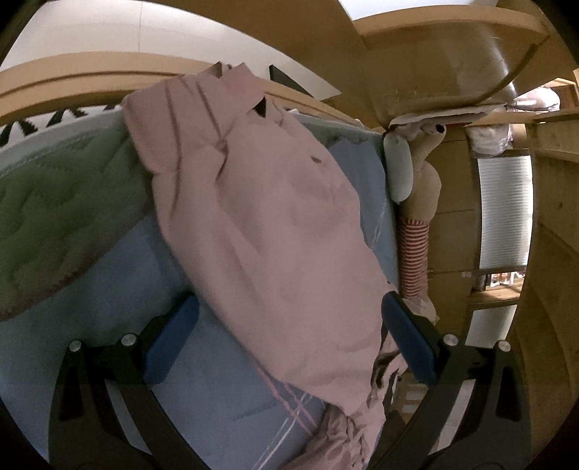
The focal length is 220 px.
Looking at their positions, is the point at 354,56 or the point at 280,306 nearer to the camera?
the point at 280,306

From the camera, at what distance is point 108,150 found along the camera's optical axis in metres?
0.08

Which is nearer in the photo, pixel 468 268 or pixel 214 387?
pixel 214 387

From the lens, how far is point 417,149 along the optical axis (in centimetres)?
71.9

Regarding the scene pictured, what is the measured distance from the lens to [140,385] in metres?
0.04

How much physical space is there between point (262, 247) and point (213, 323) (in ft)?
0.20

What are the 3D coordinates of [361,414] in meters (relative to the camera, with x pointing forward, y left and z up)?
(0.242, -0.110, -0.285)

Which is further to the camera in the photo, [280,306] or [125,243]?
[280,306]

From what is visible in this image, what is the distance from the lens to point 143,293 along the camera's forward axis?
9.2 cm

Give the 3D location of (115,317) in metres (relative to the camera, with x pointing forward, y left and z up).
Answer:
(0.077, 0.084, -0.042)

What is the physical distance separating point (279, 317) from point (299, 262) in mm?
40

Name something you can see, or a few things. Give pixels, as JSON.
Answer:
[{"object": "green quilted blanket", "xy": [54, 203]}]

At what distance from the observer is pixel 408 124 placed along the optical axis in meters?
0.64

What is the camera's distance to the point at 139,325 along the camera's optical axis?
87 millimetres

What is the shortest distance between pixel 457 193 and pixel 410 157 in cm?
52.8

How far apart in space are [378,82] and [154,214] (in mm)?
321

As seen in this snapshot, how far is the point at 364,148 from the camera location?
1.719ft

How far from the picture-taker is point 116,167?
0.08 m
